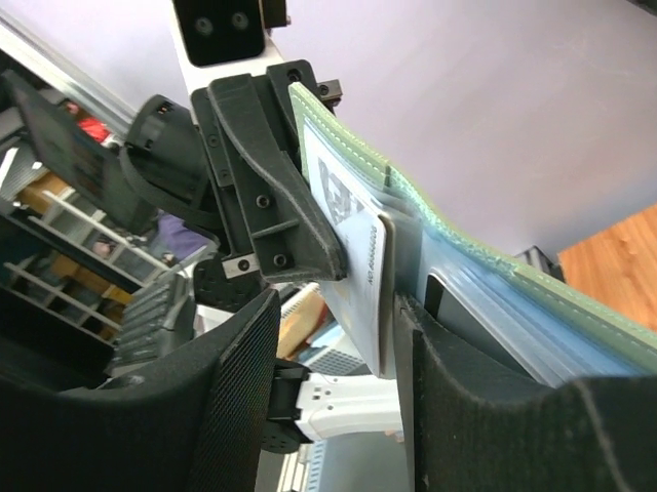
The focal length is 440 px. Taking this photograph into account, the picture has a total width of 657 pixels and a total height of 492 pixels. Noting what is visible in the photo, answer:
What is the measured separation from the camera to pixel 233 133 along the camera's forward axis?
0.201 metres

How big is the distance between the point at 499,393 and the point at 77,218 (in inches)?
179.40

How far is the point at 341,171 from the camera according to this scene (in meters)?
0.138

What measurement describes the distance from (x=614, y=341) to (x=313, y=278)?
11.1cm

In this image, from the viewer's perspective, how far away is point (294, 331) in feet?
3.089

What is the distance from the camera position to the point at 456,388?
6.7 cm

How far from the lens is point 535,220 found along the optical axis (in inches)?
25.96

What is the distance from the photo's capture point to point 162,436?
6.4 centimetres

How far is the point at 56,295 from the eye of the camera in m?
4.428

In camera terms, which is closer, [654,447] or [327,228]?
[654,447]

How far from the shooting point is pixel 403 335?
0.410 ft

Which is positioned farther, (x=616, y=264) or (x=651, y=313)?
(x=616, y=264)

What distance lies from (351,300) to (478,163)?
1.686 feet

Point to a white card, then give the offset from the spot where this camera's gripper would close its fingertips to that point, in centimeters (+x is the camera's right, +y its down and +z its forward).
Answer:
(366, 270), offset (1.0, -1.1, -0.7)

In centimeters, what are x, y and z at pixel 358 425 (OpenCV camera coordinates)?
(3.4, 19.6, 47.9)

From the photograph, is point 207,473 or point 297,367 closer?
point 207,473

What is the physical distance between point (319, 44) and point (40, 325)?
4.644m

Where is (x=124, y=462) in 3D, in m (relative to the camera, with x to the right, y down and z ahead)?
(-0.026, 0.028, 0.057)
